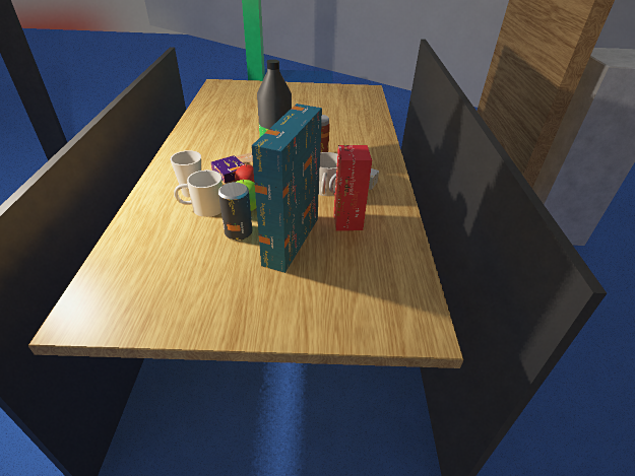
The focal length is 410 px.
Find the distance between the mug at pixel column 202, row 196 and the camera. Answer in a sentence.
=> Its depth is about 0.97 metres.
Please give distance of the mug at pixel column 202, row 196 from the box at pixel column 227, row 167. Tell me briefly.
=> Looks like 0.20 metres.
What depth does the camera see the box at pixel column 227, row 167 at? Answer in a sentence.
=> The camera is 1.14 metres from the box at pixel column 227, row 167.
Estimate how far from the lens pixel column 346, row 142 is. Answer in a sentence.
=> Its depth is about 1.35 metres.
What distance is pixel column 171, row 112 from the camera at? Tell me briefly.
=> 1.69 metres or so.
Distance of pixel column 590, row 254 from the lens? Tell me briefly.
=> Roughly 2.03 metres.
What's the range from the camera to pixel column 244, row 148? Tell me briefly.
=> Roughly 1.29 metres.
